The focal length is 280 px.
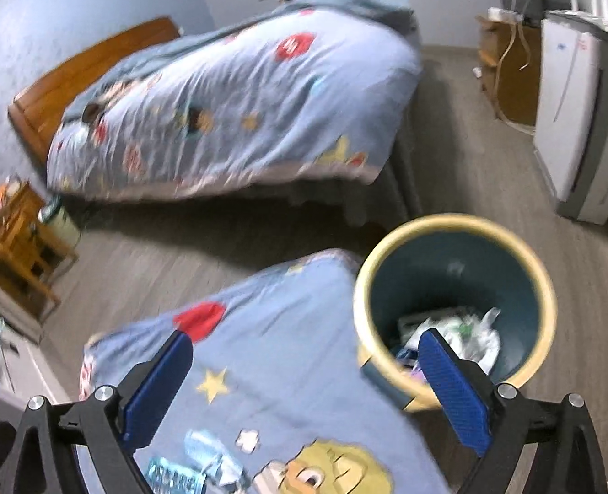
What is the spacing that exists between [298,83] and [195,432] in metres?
0.532

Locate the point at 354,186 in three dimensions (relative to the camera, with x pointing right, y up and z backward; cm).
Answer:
(9.8, 11.8, -53.5)

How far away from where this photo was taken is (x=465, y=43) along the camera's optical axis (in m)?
1.873

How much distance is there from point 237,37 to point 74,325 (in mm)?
1140

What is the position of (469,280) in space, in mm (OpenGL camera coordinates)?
(271, -52, -403)

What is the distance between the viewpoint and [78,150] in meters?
0.946

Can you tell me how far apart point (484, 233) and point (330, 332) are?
0.834 feet

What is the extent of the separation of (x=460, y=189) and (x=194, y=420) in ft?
2.885

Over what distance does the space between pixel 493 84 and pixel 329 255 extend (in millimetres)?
1252

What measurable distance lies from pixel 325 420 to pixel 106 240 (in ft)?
4.268

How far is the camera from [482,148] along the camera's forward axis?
87.5 centimetres

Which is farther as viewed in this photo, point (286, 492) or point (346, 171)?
point (346, 171)

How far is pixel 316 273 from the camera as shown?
393 mm

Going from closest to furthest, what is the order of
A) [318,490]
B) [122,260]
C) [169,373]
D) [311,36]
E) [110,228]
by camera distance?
1. [169,373]
2. [318,490]
3. [311,36]
4. [122,260]
5. [110,228]

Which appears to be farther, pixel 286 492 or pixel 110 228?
pixel 110 228

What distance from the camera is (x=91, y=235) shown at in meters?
1.206

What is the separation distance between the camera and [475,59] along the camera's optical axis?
1.749 metres

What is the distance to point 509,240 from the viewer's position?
12.23 inches

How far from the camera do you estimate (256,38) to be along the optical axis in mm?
474

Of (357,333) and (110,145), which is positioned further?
(110,145)

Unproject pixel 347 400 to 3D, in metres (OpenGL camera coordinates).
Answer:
(0.048, -0.166, -0.270)

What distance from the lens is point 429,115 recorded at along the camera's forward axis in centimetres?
111.2

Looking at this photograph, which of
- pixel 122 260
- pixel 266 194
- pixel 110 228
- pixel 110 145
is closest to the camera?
pixel 266 194
